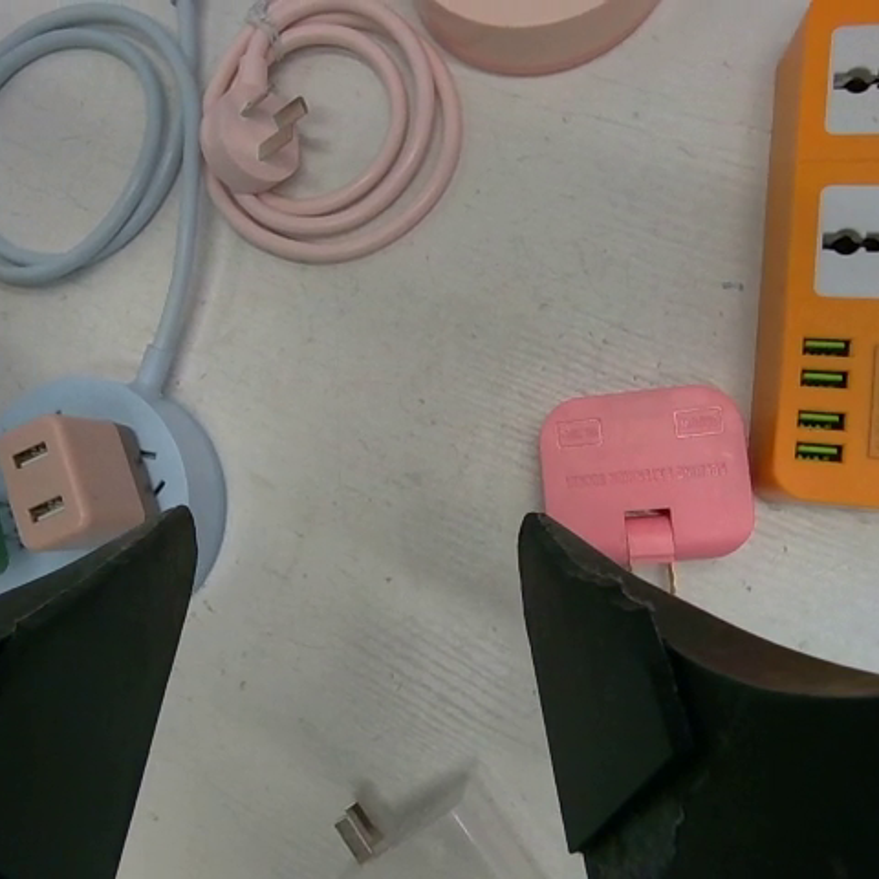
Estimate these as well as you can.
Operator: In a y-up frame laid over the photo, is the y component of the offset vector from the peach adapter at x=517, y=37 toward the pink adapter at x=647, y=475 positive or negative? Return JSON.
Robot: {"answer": "negative"}
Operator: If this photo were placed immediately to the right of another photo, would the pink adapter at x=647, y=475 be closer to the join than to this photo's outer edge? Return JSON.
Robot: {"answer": "no"}
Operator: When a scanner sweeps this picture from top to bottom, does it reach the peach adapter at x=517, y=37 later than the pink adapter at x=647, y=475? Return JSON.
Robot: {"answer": "no"}
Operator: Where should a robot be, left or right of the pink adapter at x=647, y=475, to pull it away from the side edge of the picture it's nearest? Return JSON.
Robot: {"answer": "left"}
